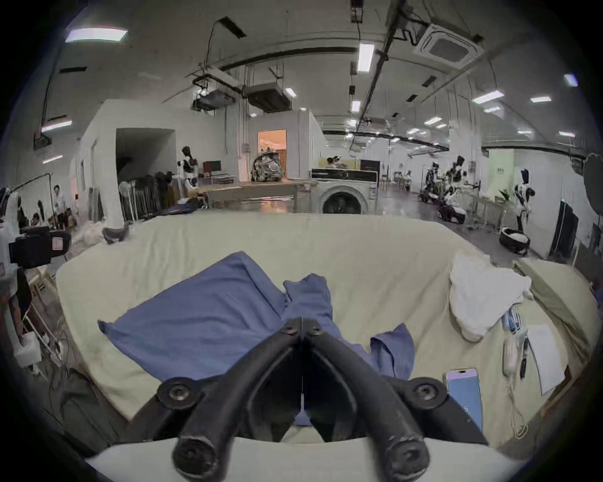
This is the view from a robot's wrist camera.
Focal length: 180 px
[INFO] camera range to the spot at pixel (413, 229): 80.4 cm
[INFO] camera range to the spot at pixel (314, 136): 620.2 cm
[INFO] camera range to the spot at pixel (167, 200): 392.1 cm
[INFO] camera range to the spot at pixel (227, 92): 420.5 cm
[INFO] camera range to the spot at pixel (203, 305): 34.4 cm
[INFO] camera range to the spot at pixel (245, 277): 44.6 cm
